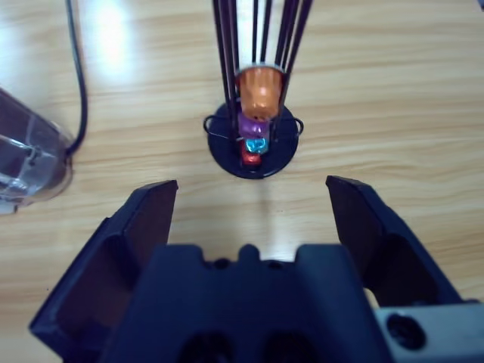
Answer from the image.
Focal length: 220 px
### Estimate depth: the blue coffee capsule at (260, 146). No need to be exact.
21 cm

